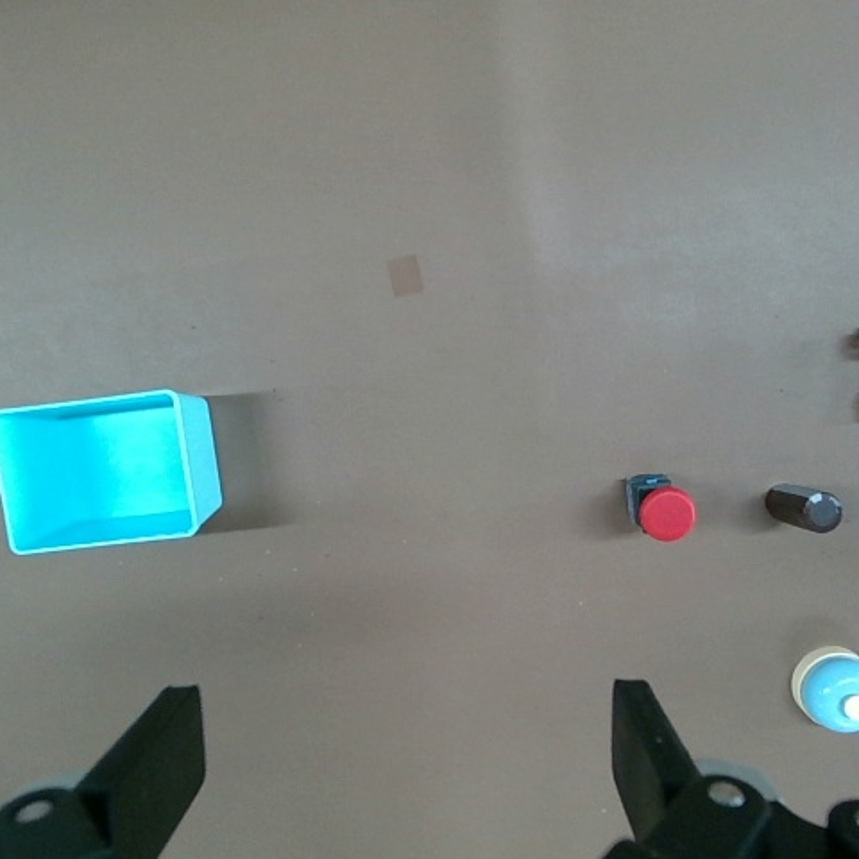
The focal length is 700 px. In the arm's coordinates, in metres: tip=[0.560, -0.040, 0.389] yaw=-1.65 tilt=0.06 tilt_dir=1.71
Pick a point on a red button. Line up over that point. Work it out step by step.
Red button: at (666, 509)
Spot straight below the gripper: (470, 464)
Gap right in the picture: about 0.138 m
Gap up in the picture: about -0.022 m
Picture right, in the arm's axes = (cos(yaw), sin(yaw)) = (cos(-1.65), sin(-1.65)) = (-0.079, -0.997)
Picture up, in the arm's axes = (-sin(yaw), cos(yaw)) = (0.997, -0.079)
Move = gap right * picture right + gap up * picture up = 0.138 * (-0.079, -0.997) + (-0.022) * (0.997, -0.079) = (-0.033, -0.136) m
New position = tip + move = (0.560, -0.040) + (-0.033, -0.136) = (0.527, -0.176) m
Distance to move = sqrt((-0.033)^2 + (-0.136)^2) = 0.140 m
Lined up already (within 0.02 m)? 0.140 >= 0.02, so no
